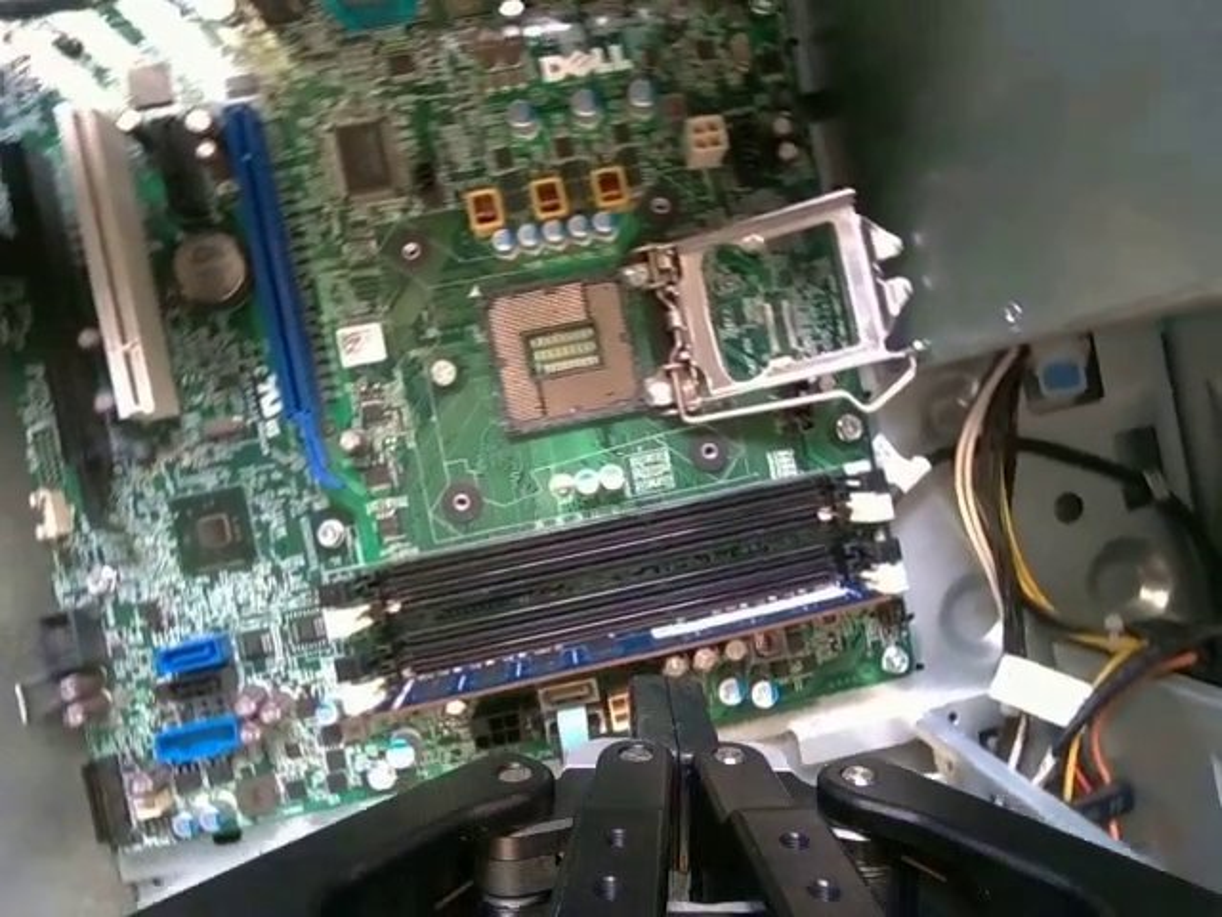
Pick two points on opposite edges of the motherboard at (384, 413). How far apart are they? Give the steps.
Physical size ≈ 24.8 cm
Edges: (23, 427), (885, 396)
Size in pixels = √((885 - 23)² + (427 - 396)²) = 863 px
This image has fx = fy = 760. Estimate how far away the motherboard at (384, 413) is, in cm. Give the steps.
Depth = focal length × physical size / size in pixels = 760 × 24.8 / 863 = 21.8 cm
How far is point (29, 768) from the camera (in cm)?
19.6
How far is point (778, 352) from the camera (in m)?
0.228
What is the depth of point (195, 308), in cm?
21.7
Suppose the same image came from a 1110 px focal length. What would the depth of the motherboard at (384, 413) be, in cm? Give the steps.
Depth = focal length × physical size / size in pixels = 1110 × 24.8 / 863 = 31.9 cm
